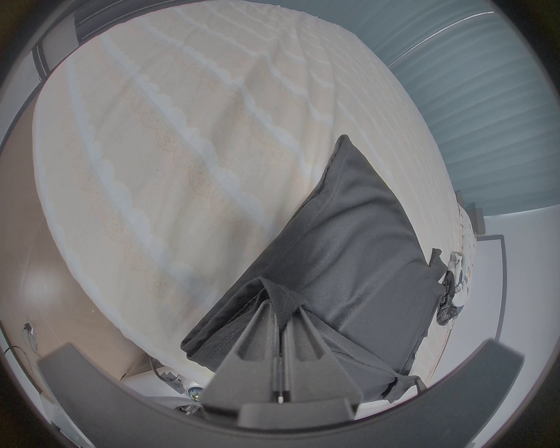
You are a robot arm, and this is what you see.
Find which of the point at 285,162 and the point at 355,113 lies farther from the camera.
A: the point at 285,162
B: the point at 355,113
B

I wonder if the point at 405,130 is further away from the camera than the point at 250,222.
A: No
B: Yes
B

Any idea how far the point at 355,113 is from the point at 405,130?
A: 292 mm
B: 617 mm
A

Where along the depth axis is the point at 340,306, counting from the camera?
A: 146 mm
B: 424 mm
C: 249 mm
D: 86 mm
A

